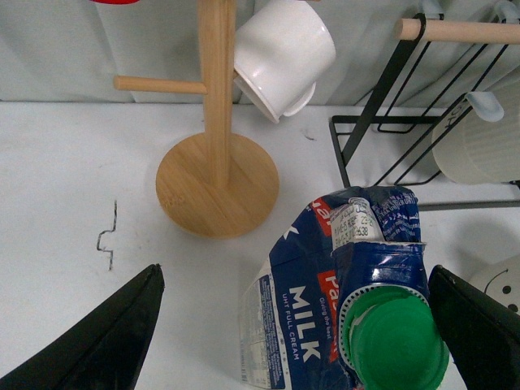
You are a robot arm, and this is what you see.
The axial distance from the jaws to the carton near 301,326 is 39 millimetres.
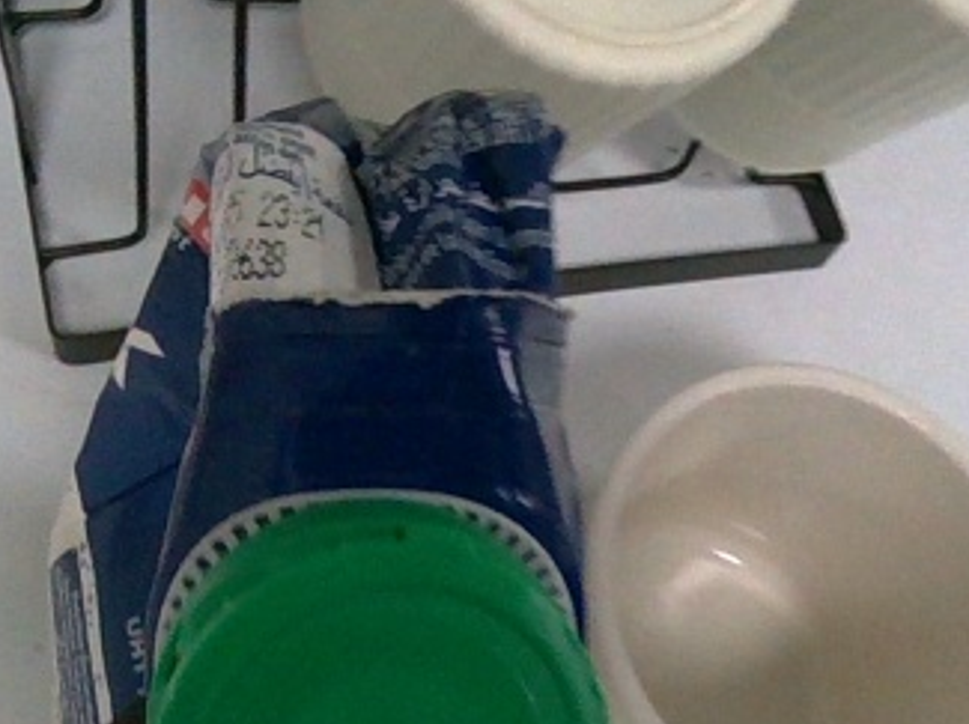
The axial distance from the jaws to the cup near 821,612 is 158 millimetres.
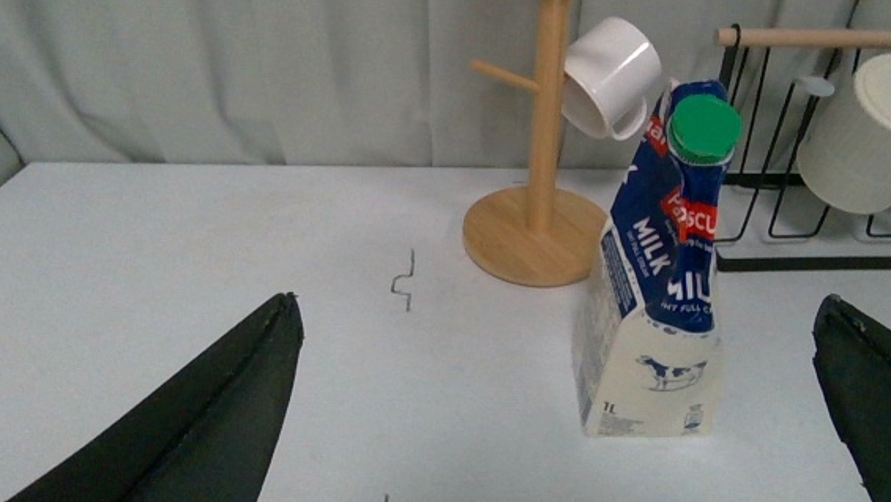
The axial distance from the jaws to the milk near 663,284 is 161 millimetres.
